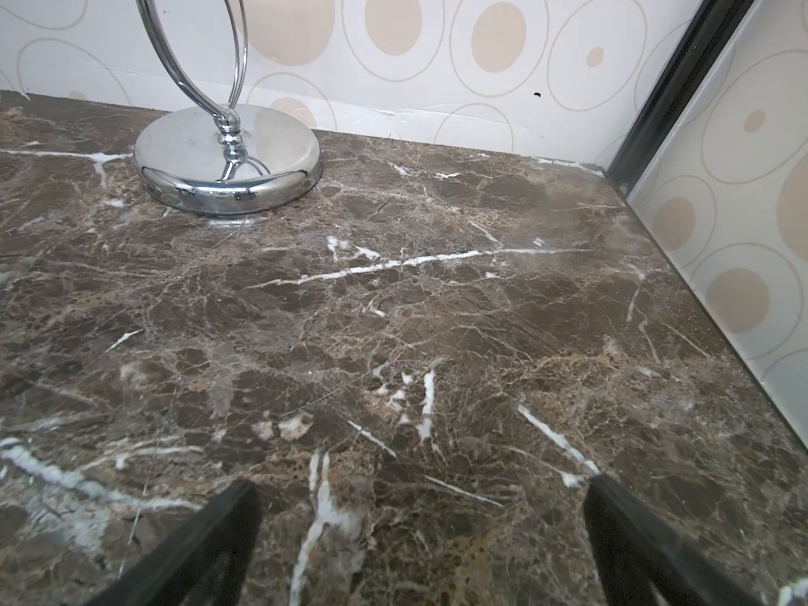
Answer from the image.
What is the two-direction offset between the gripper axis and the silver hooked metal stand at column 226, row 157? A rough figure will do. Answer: 16 cm to the left, 6 cm up.
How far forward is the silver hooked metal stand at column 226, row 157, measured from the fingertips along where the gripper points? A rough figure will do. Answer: Roughly 23 cm.
